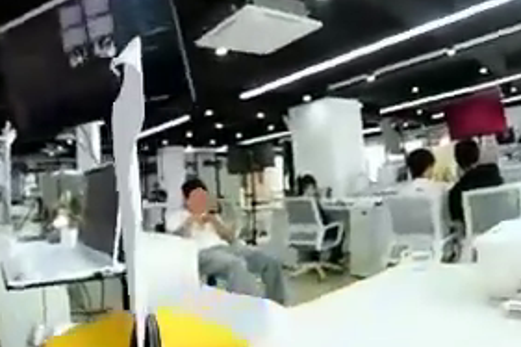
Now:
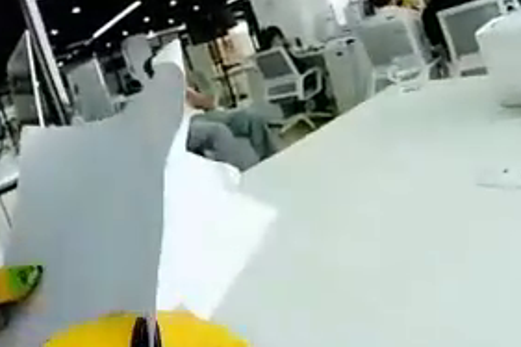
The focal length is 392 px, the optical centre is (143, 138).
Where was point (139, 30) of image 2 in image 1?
[179, 143]
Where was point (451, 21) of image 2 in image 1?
[473, 200]
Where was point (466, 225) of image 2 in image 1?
out of view
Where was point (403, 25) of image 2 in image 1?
[429, 199]
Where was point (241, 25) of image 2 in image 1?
[278, 161]
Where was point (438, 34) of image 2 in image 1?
[459, 211]
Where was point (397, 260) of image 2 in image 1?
out of view
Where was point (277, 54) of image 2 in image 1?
[306, 203]
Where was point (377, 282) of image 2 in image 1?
out of view
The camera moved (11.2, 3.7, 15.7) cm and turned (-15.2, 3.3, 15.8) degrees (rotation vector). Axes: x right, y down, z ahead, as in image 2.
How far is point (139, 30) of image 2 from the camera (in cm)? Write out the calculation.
In image 1: (179, 143)
Lens distortion: small
Corrected for the turn = (179, 143) rotated by (15.2, -3.3, -15.8) degrees = (143, 31)
Shift in x = 143 - 139 = 4 px, too small to triangulate
Depth by eye: about 498.4 cm
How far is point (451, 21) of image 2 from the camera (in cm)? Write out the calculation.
In image 1: (473, 200)
Lens distortion: too large to triangulate
Depth by eye: about 154.0 cm
